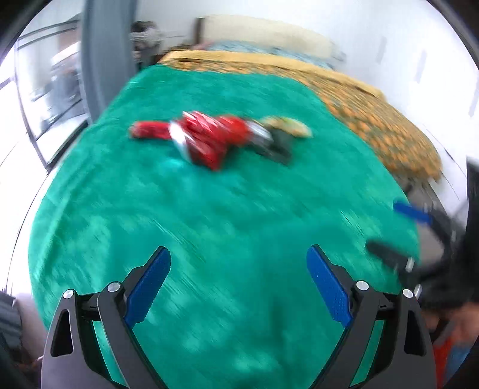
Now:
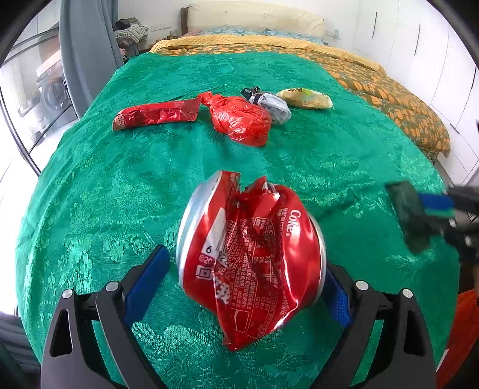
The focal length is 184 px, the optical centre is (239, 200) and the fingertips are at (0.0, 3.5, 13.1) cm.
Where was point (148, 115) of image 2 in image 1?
[159, 131]
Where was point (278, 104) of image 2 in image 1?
[260, 132]
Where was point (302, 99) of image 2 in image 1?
[283, 128]
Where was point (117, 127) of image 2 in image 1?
[132, 136]
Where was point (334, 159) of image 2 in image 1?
[298, 182]
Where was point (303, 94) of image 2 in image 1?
[284, 124]
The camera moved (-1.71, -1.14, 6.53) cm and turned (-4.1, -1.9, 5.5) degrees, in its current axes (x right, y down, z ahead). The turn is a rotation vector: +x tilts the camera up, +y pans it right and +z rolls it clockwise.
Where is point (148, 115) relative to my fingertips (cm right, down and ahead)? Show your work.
Match in image 1: (159, 131)
Lens distortion: too large to triangulate
Depth ≈ 19.5 cm
Right of the camera ≈ -11.5 cm
Down from the camera ≈ -10.7 cm
From the fingertips = (right, down, depth) − fingertips = (-11.5, -10.7, 19.5) − (0.0, 3.5, 13.1) = (-11.5, -14.2, 6.4) cm
Would closing now pinch that exact spot? no
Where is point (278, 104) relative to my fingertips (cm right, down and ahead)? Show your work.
Match in image 1: (260, 132)
Lens distortion: too large to triangulate
Depth ≈ 19.0 cm
Right of the camera ≈ 4.6 cm
Down from the camera ≈ -11.2 cm
From the fingertips = (right, down, depth) − fingertips = (4.6, -11.2, 19.0) − (0.0, 3.5, 13.1) = (4.6, -14.7, 5.9) cm
Would closing now pinch that exact spot? no
